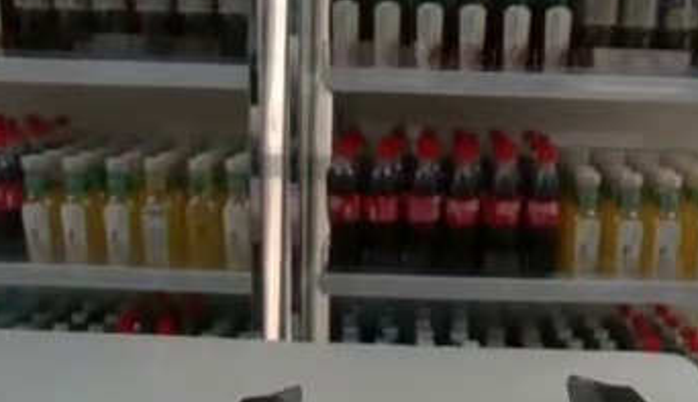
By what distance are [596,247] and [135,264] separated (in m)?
0.838

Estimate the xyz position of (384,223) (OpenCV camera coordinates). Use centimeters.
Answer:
(6.7, 4.2, 121.4)

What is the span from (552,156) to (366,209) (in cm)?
34.5

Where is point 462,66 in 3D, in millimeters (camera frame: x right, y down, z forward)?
(202, -235, 1197)

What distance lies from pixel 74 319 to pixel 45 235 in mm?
218

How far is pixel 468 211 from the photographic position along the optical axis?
118.8 centimetres

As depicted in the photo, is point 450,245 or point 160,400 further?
point 450,245

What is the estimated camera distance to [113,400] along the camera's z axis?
56.7 cm

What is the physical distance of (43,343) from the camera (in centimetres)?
68.9

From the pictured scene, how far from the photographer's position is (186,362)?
641 millimetres

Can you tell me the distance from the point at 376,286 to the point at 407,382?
606 millimetres

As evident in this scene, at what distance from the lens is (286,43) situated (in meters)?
1.089

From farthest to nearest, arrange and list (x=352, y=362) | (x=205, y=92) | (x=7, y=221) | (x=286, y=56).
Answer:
(x=205, y=92)
(x=7, y=221)
(x=286, y=56)
(x=352, y=362)

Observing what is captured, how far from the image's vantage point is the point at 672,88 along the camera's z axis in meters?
1.108

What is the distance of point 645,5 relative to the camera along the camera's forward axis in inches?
44.98

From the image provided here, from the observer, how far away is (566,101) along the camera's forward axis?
4.813 ft

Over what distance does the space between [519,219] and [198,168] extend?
0.583 m

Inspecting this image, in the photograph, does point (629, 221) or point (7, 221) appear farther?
point (7, 221)

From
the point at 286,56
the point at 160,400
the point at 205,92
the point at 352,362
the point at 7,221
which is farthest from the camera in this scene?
the point at 205,92

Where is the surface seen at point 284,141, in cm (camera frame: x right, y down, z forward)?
(-9.8, -9.2, 110.3)

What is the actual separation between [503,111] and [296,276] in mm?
615

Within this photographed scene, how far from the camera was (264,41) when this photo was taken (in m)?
1.078

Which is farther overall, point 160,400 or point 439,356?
point 439,356
